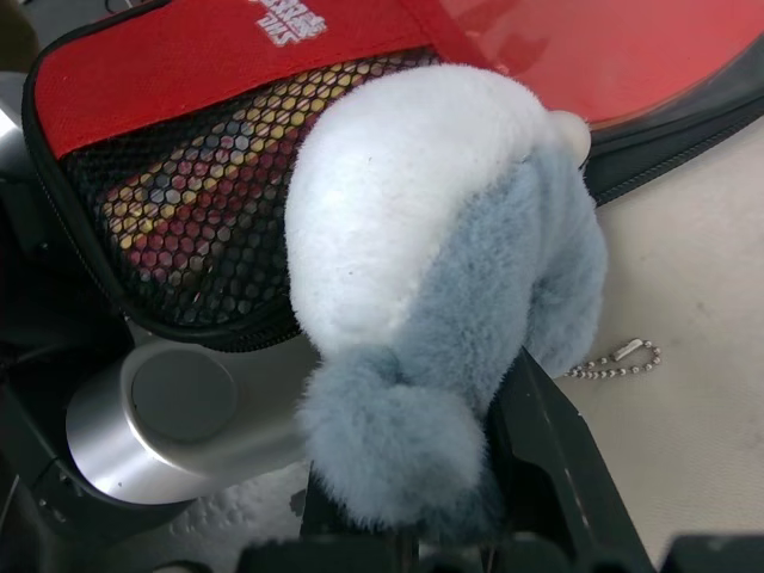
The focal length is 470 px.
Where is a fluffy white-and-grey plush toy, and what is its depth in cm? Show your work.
Location: (447, 245)
Endpoints: (433, 66), (466, 540)
Apparent size = sqrt((466 - 433)**2 + (540 - 66)**2) = 475 px
Physical size ~ 7.1 cm
Depth = focal length * physical size / apparent size = 470 * 7.1 / 475 = 7.0 cm
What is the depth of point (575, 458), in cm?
6.2
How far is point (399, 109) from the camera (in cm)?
7.3
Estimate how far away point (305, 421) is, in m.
0.060
